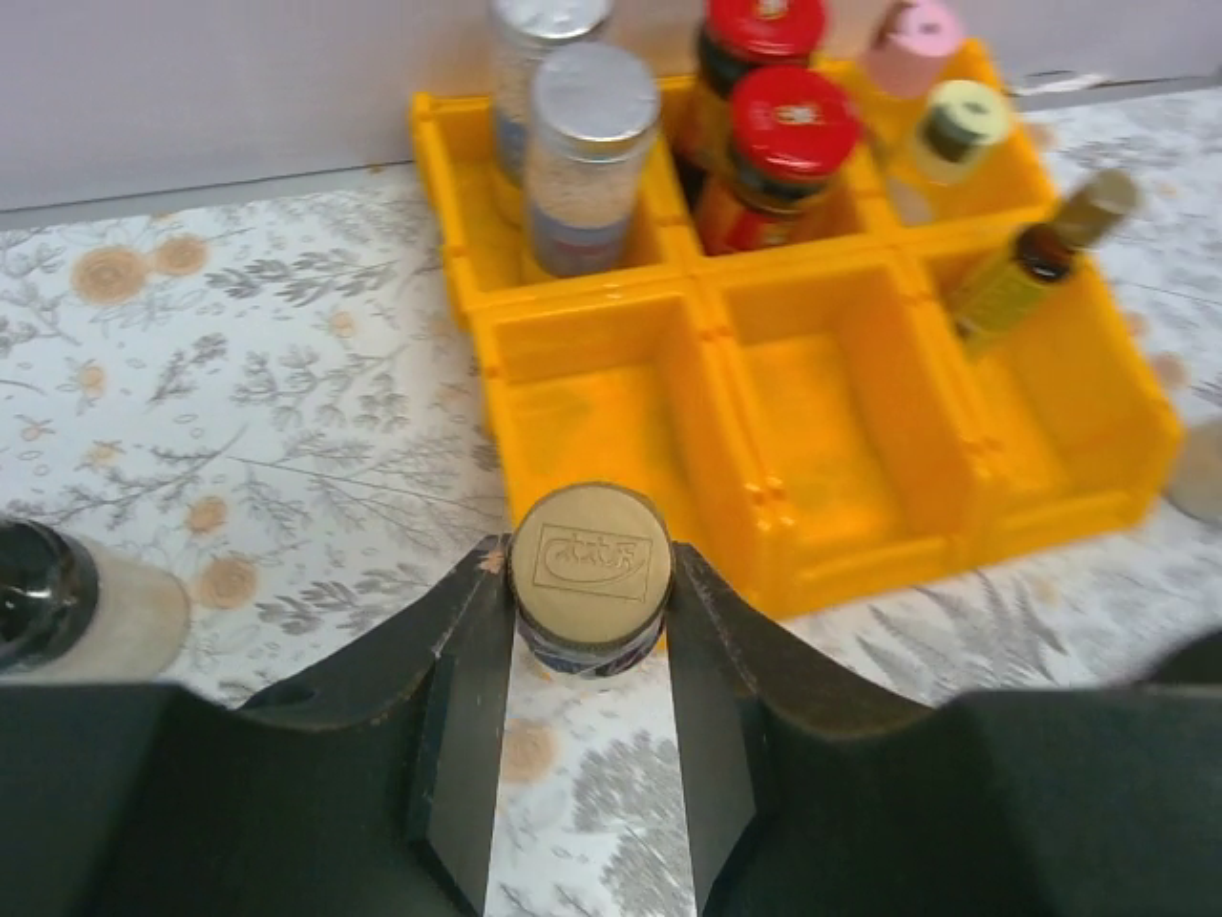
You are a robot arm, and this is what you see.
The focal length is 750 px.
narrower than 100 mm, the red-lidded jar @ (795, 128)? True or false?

True

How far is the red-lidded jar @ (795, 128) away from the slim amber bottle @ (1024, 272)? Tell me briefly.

The straight-line distance between the red-lidded jar @ (795, 128) and the slim amber bottle @ (1024, 272) is 147 mm.

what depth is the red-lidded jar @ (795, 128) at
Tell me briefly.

From the viewpoint of this photo, the red-lidded jar @ (795, 128) is 356 mm away.

